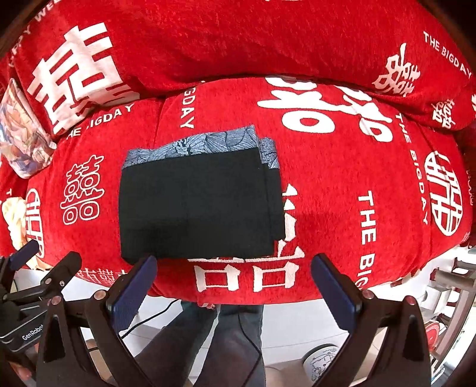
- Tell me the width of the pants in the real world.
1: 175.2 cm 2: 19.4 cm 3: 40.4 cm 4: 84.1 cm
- 2
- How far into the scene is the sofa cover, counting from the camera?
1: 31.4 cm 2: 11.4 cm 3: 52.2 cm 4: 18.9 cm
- 1
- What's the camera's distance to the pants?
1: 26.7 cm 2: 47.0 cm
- 1
